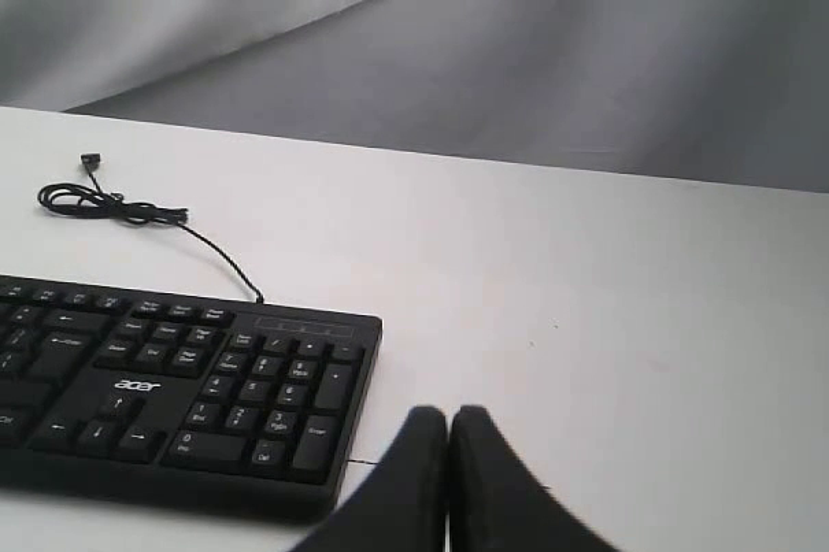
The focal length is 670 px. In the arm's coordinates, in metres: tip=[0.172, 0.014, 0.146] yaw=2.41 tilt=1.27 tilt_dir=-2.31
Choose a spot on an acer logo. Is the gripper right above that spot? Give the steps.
Acer logo: at (126, 384)
Spot straight below the gripper: below the image
Offset right in the image ≈ -0.149 m
Offset up in the image ≈ 0.174 m
Image right, in the arm's axes = (cos(yaw), sin(yaw)) = (cos(2.41), sin(2.41)) = (-0.744, 0.668)
Image up, in the arm's axes = (-sin(yaw), cos(yaw)) = (-0.668, -0.744)
Move = offset right * image right + offset up * image up = -0.149 * (-0.744, 0.668) + 0.174 * (-0.668, -0.744) = (-0.005, -0.229) m
Goal = tip + move = (0.172, 0.014) + (-0.005, -0.229) = (0.167, -0.215) m
Distance to move = sqrt((-0.005)^2 + (-0.229)^2) = 0.229 m
Lined up (within 0.02 m)? 0.229 >= 0.02, so no
